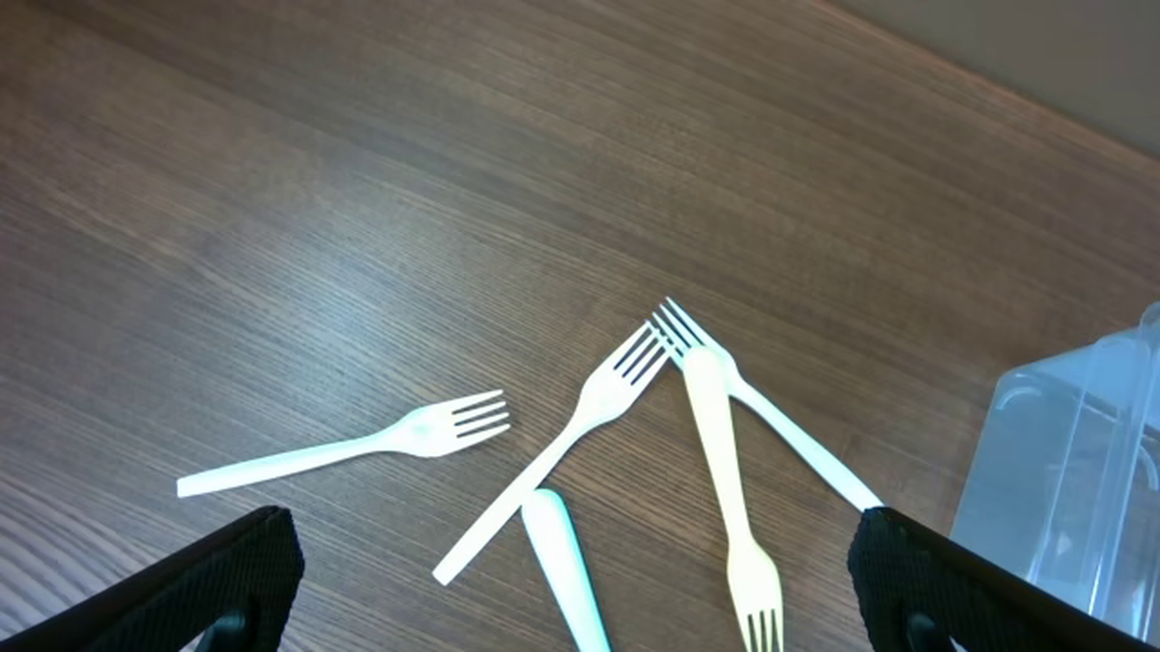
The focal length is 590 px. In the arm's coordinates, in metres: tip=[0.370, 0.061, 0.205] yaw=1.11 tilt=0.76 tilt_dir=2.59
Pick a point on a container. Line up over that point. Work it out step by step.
Container: at (1057, 517)
Going straight down, the gripper lands at: (538, 515)
Offset right in the image: about 0.231 m
Offset up in the image: about 0.002 m
Image right, in the arm's axes = (cos(yaw), sin(yaw)) = (cos(1.11), sin(1.11)) = (0.445, 0.896)
Image up, in the arm's axes = (-sin(yaw), cos(yaw)) = (-0.896, 0.445)
Move = offset right * image right + offset up * image up = 0.231 * (0.445, 0.896) + 0.002 * (-0.896, 0.445) = (0.101, 0.208) m
Goal = tip + move = (0.370, 0.061) + (0.101, 0.208) = (0.471, 0.269) m
Distance to move = sqrt(0.101^2 + 0.208^2) = 0.231 m
Lined up already (within 0.02 m)? 0.231 >= 0.02, so no
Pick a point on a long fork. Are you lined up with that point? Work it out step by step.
Long fork: at (622, 377)
Going straight down, the gripper lands at: (538, 515)
Offset right in the image: about 0.044 m
Offset up in the image: about 0.073 m
Image right, in the arm's axes = (cos(yaw), sin(yaw)) = (cos(1.11), sin(1.11)) = (0.445, 0.896)
Image up, in the arm's axes = (-sin(yaw), cos(yaw)) = (-0.896, 0.445)
Move = offset right * image right + offset up * image up = 0.044 * (0.445, 0.896) + 0.073 * (-0.896, 0.445) = (-0.046, 0.072) m
Goal = tip + move = (0.370, 0.061) + (-0.046, 0.072) = (0.324, 0.133) m
Distance to move = sqrt((-0.046)^2 + 0.072^2) = 0.085 m
Lined up (within 0.02 m)? 0.085 >= 0.02, so no
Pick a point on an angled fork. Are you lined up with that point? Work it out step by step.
Angled fork: at (437, 431)
Going straight down, the gripper lands at: (538, 515)
Offset right in the image: about -0.054 m
Offset up in the image: about 0.041 m
Image right, in the arm's axes = (cos(yaw), sin(yaw)) = (cos(1.11), sin(1.11)) = (0.445, 0.896)
Image up, in the arm's axes = (-sin(yaw), cos(yaw)) = (-0.896, 0.445)
Move = offset right * image right + offset up * image up = -0.054 * (0.445, 0.896) + 0.041 * (-0.896, 0.445) = (-0.061, -0.030) m
Goal = tip + move = (0.370, 0.061) + (-0.061, -0.030) = (0.309, 0.031) m
Distance to move = sqrt((-0.061)^2 + (-0.030)^2) = 0.068 m
Lined up (within 0.02 m)? 0.068 >= 0.02, so no
